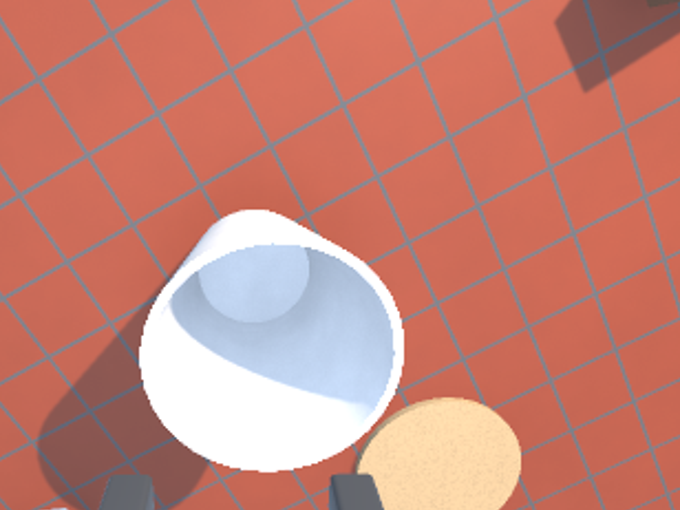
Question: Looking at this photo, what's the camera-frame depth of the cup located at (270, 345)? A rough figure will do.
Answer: 24 cm

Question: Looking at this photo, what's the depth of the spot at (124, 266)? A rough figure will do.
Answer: 23 cm

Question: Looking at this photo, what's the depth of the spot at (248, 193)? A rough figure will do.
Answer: 24 cm

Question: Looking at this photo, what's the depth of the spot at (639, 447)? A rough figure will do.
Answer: 33 cm

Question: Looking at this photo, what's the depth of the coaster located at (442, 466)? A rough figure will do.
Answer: 30 cm

